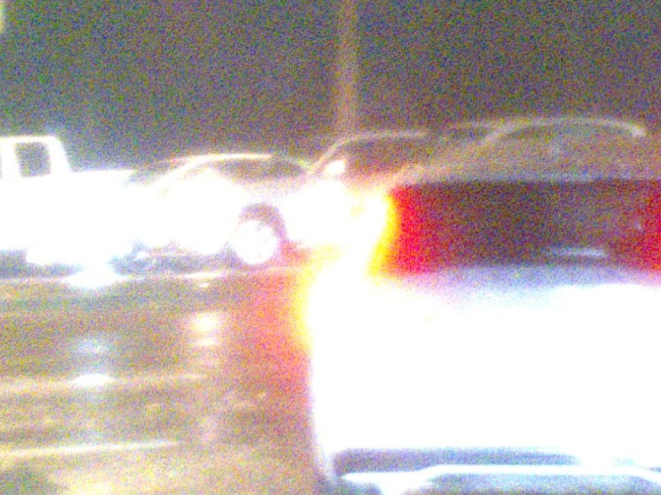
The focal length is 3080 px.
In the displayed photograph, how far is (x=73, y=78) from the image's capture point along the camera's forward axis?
185ft

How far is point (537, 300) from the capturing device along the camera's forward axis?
10059mm

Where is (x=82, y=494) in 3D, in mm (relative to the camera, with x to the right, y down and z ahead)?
(-1039, 1028, 12903)

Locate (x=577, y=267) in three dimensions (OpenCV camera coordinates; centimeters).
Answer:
(80, 6, 1006)

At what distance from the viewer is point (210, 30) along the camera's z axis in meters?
60.5

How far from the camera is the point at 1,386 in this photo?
18.6 meters

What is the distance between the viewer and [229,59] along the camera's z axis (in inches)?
2304

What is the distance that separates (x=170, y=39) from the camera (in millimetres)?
60017

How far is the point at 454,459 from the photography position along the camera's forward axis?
33.0 feet

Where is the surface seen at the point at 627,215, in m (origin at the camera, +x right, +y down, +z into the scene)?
(0.97, -0.11, 10.14)

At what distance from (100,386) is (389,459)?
319 inches

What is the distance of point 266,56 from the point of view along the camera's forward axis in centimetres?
6108

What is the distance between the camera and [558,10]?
61842mm
